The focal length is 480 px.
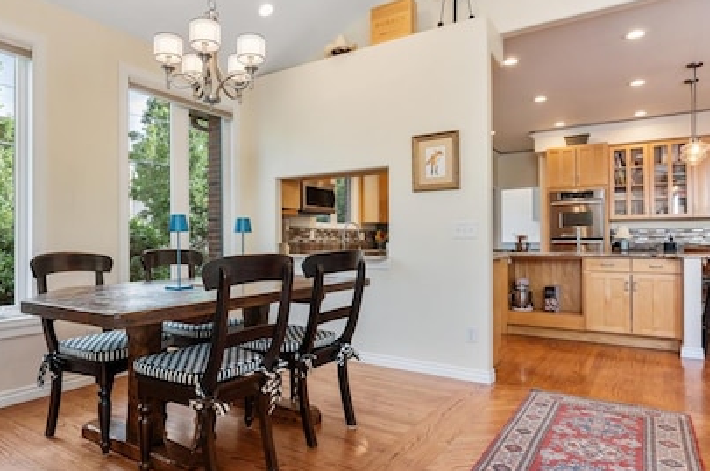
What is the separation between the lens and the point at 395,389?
11.0 ft

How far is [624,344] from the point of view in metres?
4.97

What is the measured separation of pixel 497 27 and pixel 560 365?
2752 millimetres

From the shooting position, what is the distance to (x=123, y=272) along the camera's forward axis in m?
3.49

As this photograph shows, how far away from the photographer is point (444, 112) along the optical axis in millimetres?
3809

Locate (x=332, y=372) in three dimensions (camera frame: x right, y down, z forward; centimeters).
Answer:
(-20, 106, 373)

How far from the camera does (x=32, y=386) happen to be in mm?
2859

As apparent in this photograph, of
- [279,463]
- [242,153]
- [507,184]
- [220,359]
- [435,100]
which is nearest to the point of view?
[220,359]

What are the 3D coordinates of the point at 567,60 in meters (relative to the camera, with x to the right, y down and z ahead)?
(1.96, -1.66, 4.85)

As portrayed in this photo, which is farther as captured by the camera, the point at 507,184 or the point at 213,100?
the point at 507,184

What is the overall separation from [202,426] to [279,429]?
0.85 m

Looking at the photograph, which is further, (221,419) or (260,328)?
(221,419)

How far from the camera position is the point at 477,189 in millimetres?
3670

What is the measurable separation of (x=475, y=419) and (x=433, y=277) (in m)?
1.24

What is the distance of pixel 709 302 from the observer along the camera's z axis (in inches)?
180

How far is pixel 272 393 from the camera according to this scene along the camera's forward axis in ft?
6.86

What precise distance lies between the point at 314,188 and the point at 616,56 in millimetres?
3078

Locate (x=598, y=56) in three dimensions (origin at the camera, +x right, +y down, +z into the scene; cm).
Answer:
(221, -166, 480)

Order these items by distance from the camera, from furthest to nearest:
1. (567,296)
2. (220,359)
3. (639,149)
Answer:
(639,149) > (567,296) > (220,359)

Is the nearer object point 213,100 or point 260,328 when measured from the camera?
point 260,328

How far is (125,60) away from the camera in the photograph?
11.6 ft

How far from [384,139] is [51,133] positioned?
2521 millimetres

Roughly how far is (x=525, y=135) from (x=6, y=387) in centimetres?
740
